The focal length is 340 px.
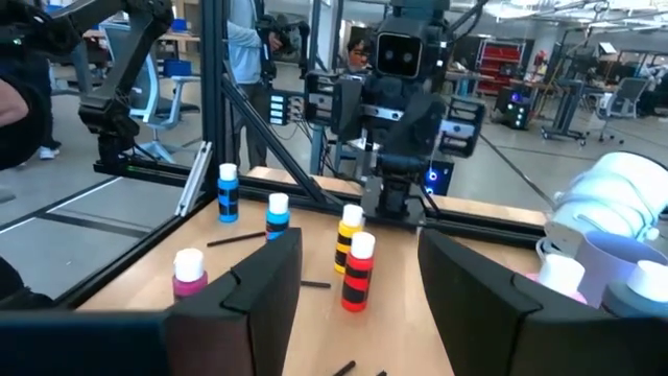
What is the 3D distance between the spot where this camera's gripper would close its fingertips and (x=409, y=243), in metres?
0.505

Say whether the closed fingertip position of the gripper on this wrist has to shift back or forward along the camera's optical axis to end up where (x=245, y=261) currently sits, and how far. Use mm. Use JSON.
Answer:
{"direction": "back", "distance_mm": 29}

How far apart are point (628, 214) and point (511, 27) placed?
549.5 cm

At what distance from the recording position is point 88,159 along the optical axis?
295.6cm

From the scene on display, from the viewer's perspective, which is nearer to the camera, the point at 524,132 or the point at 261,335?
the point at 261,335

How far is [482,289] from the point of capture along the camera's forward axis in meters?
0.069

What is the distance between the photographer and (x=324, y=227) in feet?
2.023

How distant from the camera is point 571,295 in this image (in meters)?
0.266

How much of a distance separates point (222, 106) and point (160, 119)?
2451 mm

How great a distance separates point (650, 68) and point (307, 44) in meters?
5.295

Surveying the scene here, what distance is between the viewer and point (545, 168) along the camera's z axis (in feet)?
12.657

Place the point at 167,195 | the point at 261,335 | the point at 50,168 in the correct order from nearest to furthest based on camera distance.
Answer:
the point at 261,335 < the point at 167,195 < the point at 50,168

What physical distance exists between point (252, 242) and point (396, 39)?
0.374 meters

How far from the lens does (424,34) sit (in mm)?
320

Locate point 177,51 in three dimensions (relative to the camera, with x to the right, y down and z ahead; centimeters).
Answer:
(-216.2, -187.2, 472.4)

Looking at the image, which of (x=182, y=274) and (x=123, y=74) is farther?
(x=123, y=74)

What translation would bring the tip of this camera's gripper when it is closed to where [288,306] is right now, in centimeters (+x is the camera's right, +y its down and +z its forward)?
(-2.2, 1.2, -2.3)

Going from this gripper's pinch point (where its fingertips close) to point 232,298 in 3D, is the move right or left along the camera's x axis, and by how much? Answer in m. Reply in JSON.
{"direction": "left", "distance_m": 0.029}

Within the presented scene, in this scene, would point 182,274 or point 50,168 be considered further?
point 50,168

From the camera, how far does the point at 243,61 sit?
1.871 m

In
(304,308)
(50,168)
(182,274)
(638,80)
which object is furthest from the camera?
(638,80)

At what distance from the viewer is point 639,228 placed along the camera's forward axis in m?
0.462

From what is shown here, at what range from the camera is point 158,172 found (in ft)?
2.383

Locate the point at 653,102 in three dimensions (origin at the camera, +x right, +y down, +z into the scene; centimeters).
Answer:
(460.0, -117.5, 480.7)

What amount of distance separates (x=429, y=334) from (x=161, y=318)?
42.4 cm

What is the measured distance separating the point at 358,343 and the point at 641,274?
0.886 feet

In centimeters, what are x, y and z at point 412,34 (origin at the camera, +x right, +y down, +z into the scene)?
(7.5, -14.0, 31.5)
